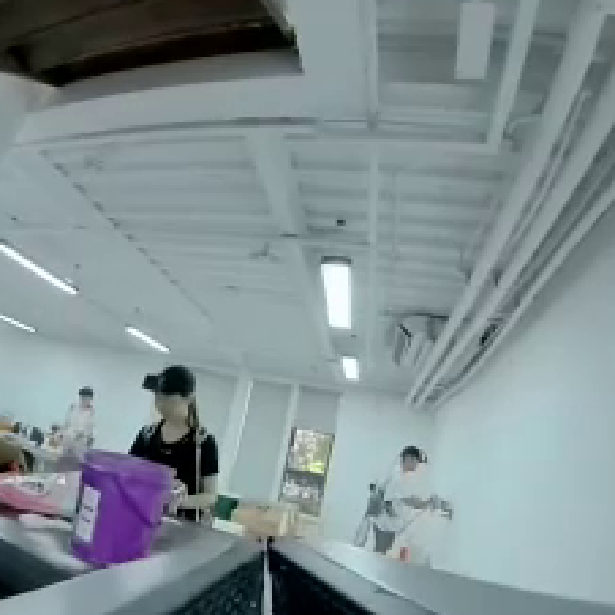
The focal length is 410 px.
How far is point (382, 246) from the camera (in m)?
2.818
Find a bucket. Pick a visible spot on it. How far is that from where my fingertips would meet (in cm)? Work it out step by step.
Where the fingertips would meet: pixel (284, 526), depth ≈ 11.0 cm
Bucket: pixel (123, 502), depth ≈ 60.6 cm
Ahead = object depth - fingertip depth = 60.6 - 11.0 = 49.6 cm
Right of the fingertips ≈ -21.6 cm
Down from the fingertips ≈ 20.6 cm
Distance = √(ahead² + right² + down²) = √(49.6² + (-21.6)² + 20.6²) = 57.9 cm
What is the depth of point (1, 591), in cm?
50.5
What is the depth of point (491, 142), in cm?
132.1
